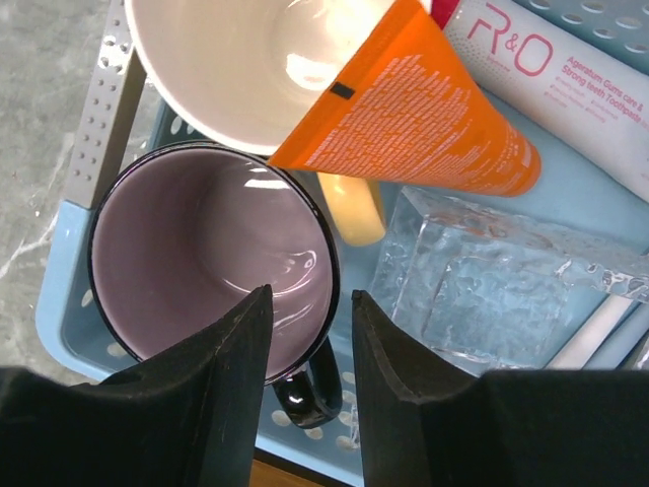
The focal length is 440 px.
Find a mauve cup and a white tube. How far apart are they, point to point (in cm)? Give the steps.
Mauve cup: pixel (212, 228), depth ≈ 18.4 cm
White tube: pixel (639, 127), depth ≈ 19.3 cm
Difference in the image plane ≈ 19.2 cm
Depth difference = 19.3 - 18.4 = 0.9 cm
Total distance = sqrt(difference in the image plane^2 + depth difference^2) = sqrt(19.2^2 + 0.9^2) = 19.2 cm
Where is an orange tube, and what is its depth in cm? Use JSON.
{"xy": [403, 124], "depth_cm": 11.2}
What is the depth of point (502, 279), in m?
0.233
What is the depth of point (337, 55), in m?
0.203
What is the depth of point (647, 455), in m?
0.030
